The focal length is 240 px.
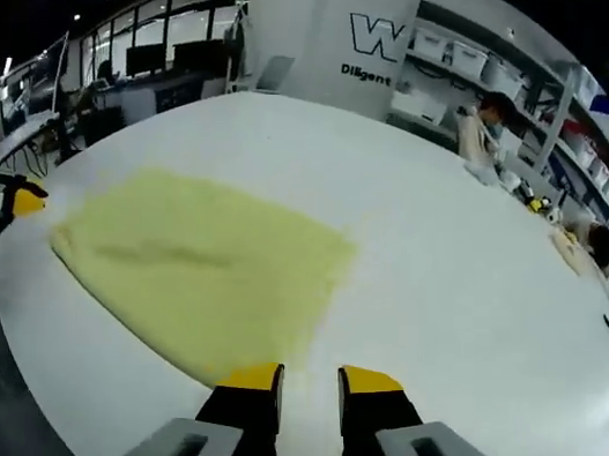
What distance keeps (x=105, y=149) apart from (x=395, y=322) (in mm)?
682

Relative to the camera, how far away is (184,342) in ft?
0.55

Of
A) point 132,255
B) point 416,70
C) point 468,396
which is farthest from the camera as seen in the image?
point 416,70

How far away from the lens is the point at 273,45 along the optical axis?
196.9 cm

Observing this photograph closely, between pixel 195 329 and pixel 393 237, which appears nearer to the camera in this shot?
pixel 195 329

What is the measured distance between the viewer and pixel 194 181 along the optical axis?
340 mm

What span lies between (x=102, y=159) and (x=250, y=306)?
0.50 meters

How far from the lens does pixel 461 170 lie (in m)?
0.70

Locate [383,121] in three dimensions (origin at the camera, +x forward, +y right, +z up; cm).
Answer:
(235.7, 83.6, 115.7)

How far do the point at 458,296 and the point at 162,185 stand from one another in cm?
44.2

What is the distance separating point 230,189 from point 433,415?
36.2 centimetres

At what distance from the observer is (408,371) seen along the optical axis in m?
0.18

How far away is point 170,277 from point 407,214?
35.1 cm

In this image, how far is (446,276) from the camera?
28.1 centimetres

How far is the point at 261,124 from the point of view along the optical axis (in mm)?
609

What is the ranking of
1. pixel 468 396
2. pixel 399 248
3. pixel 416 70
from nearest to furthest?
pixel 468 396, pixel 399 248, pixel 416 70

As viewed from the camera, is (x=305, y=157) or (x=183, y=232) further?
(x=305, y=157)

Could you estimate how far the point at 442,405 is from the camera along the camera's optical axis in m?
0.15

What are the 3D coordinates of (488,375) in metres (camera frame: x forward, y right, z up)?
(0.171, 0.203, -0.153)

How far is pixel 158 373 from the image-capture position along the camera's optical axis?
5.54 inches

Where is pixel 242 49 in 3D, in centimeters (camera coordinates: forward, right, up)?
(196.2, -62.0, 187.4)

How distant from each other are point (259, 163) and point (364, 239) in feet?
0.77

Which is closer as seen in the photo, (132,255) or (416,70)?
(132,255)
